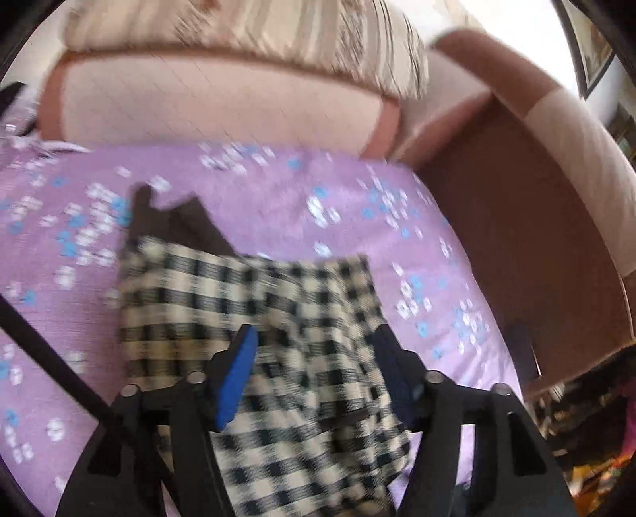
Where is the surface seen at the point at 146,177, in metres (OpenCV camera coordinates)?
(-0.230, -0.120, 0.260)

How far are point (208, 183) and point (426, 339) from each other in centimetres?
38.0

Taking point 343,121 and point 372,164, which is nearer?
point 343,121

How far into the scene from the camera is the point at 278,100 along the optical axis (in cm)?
35.1

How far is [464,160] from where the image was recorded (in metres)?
0.549

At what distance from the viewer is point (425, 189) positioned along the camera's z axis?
592 mm

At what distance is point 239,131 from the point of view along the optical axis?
0.369 meters

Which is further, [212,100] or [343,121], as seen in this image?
[343,121]

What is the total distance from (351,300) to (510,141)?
59.9cm

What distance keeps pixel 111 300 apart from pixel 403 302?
36.4 cm

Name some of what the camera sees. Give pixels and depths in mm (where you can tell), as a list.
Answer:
- brown armrest [528,222]
- striped cushion [247,28]
- purple flowered sheet [278,207]: 323 mm
- black-and-cream checked garment [254,302]: 215 mm

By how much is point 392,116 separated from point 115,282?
59.4 cm

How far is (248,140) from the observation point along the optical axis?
0.392 meters

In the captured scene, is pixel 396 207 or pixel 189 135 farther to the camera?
pixel 396 207

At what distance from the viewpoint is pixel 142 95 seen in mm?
239

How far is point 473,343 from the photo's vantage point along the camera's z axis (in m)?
0.367

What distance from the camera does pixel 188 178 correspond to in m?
0.291

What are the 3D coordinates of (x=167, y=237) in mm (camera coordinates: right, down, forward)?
(-155, -30, 223)
